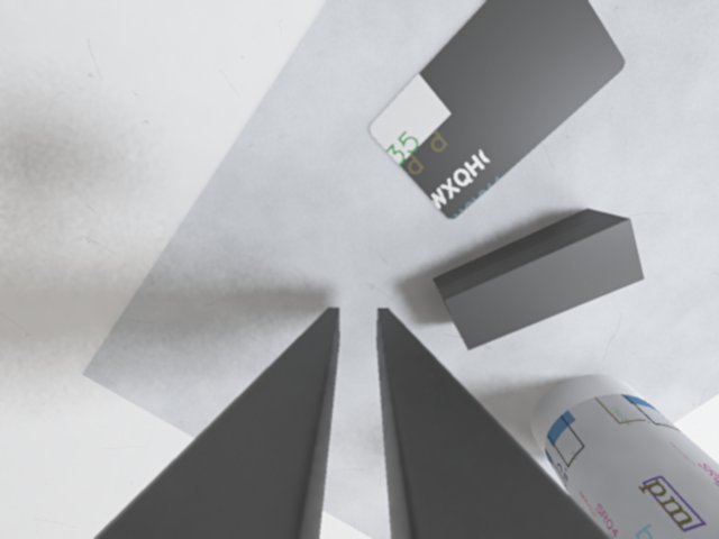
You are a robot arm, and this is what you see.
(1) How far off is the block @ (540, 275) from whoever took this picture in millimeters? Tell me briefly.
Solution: The block @ (540, 275) sits about 126 millimeters away.
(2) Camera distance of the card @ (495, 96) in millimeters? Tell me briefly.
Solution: 125 millimeters, roughly.
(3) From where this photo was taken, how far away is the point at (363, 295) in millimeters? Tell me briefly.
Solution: Its depth is about 156 millimeters.
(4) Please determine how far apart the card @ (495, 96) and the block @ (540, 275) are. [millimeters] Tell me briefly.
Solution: Close to 73 millimeters.
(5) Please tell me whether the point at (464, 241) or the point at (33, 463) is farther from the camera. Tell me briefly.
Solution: The point at (33, 463) is the more distant one.
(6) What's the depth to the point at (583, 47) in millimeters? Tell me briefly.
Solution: The point at (583, 47) sits about 120 millimeters away.
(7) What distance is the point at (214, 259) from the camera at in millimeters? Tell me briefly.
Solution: I'd estimate 151 millimeters.
